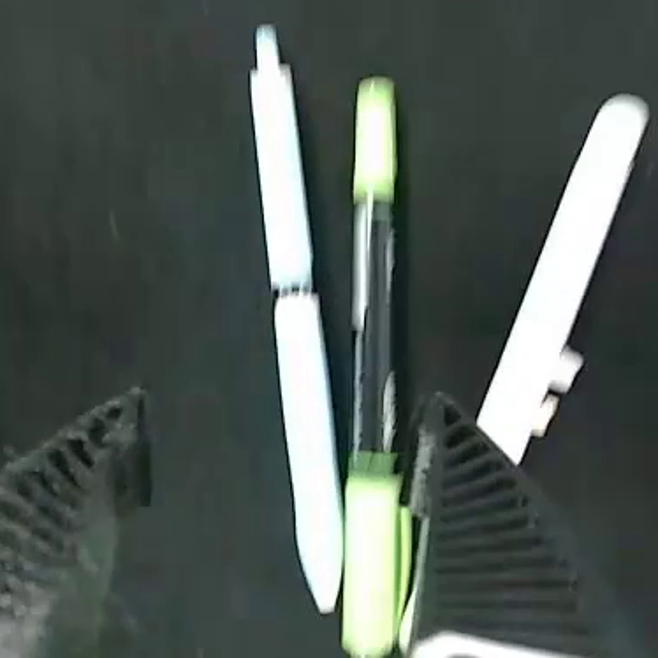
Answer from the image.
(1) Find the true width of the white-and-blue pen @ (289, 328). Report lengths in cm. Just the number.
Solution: 1.2
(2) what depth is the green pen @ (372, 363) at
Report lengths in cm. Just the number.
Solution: 19.5
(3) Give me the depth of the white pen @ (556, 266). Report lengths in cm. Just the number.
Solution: 19.1
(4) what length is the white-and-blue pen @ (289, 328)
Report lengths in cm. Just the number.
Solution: 14.8
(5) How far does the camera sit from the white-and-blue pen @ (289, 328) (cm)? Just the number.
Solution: 19.5
